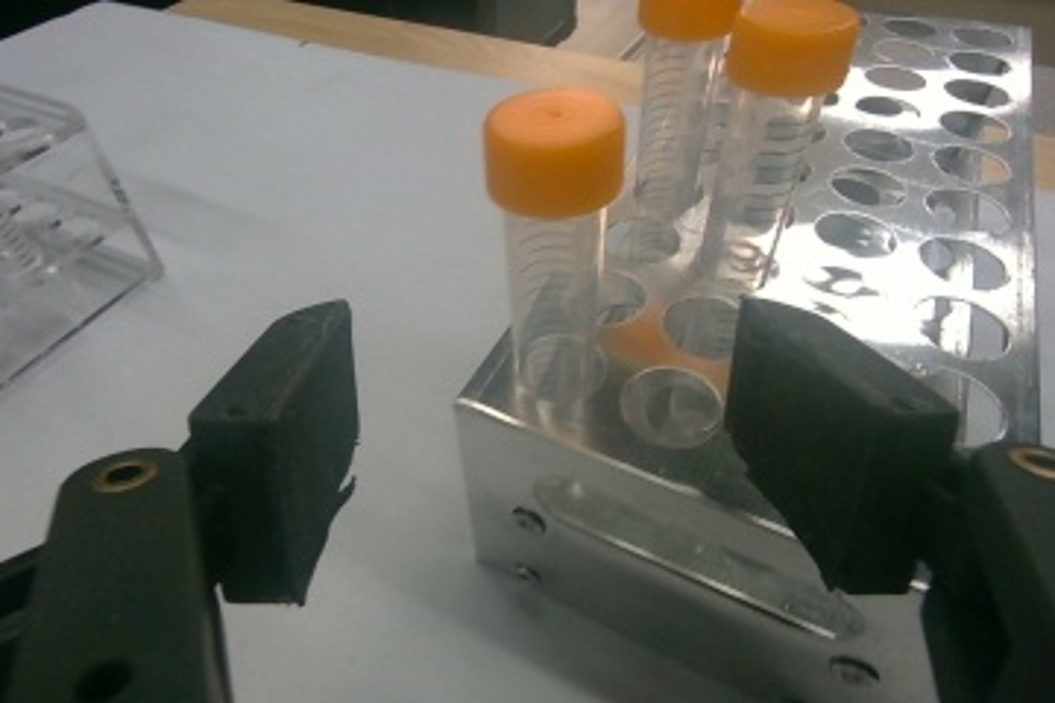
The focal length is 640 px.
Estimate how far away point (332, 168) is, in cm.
32.2
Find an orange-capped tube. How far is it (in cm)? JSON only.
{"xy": [552, 127], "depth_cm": 9.0}
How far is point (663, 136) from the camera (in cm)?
15.3
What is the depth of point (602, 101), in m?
0.094
